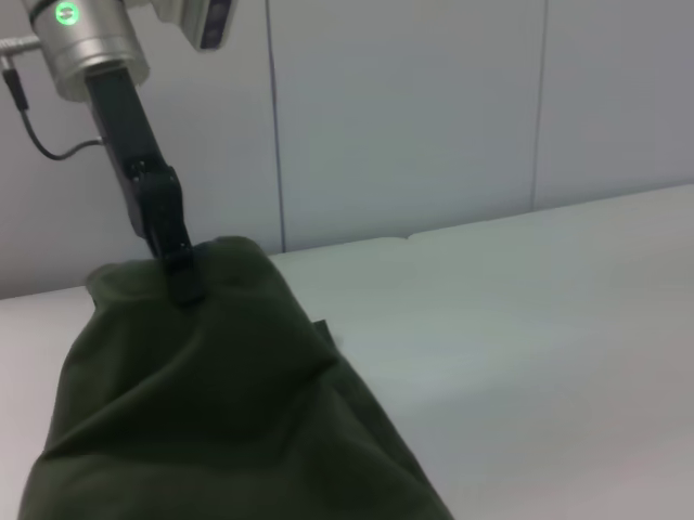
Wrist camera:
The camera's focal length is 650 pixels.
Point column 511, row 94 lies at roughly 90.6cm from the camera.
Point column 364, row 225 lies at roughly 87.9cm from the camera.
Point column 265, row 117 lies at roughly 79.0cm from the camera.
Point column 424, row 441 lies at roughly 42.6cm from the camera.
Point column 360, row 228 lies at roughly 87.7cm from the camera.
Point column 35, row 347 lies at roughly 58.9cm from the camera.
